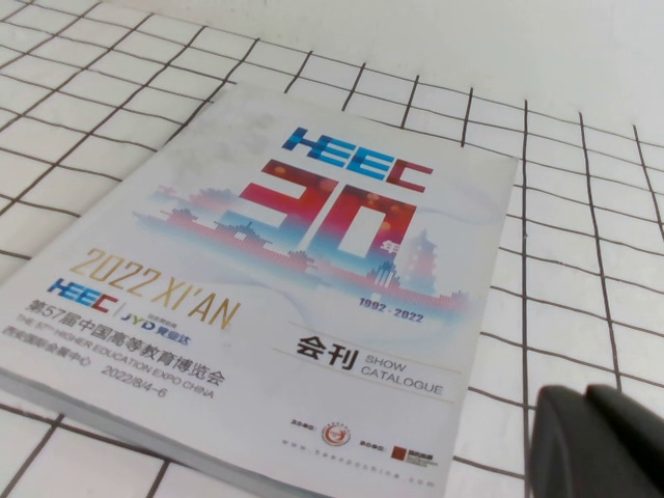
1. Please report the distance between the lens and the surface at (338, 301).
about 32.2cm
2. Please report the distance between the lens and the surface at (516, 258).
about 39.6cm
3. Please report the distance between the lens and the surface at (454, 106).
about 53.7cm
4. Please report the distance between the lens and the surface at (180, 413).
about 26.1cm
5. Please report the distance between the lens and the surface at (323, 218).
about 37.1cm
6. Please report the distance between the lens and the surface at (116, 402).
about 26.0cm
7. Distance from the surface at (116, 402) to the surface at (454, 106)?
about 38.8cm
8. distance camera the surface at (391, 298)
about 32.9cm
